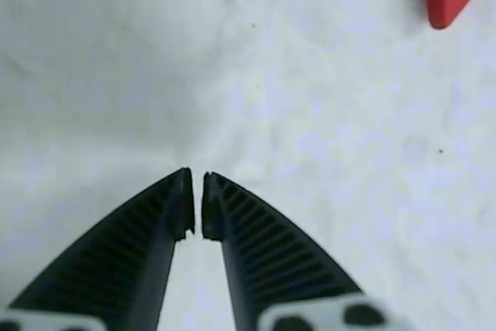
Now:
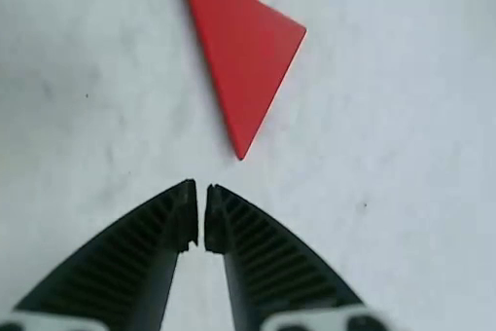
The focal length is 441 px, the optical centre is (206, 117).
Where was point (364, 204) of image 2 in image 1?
out of view
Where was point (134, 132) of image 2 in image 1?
[279, 2]
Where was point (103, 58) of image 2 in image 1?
out of view
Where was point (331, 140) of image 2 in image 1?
out of view
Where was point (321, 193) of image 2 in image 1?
out of view
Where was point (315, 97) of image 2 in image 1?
out of view
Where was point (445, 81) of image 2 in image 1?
out of view
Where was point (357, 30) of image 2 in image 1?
out of view
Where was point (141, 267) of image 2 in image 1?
on the gripper
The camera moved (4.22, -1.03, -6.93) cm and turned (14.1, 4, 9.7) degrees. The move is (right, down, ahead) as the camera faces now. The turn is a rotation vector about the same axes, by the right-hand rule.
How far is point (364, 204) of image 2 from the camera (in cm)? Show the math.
Same point in image 1: out of view, so can't triangulate
Depth by eye ≈ 22.6 cm
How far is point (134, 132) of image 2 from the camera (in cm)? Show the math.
Same point in image 1: (279, 2)
Lens distortion: small
Corrected for the turn = (279, 2) rotated by (-14.1, -4, -9.7) degrees = (235, 105)
Disparity in x = 235 − 134 = 101 px
Pixels from centre = 235 − 206 = 29 px
Depth = (focal length × move right − pixels from centre × move ahead) ÷ disparity = (441 × 4.22 − 29 × (-6.93)) ÷ 101 = (1861.02 − (-200.97)) ÷ 101 = 2061.99 ÷ 101 = 20.4 cm
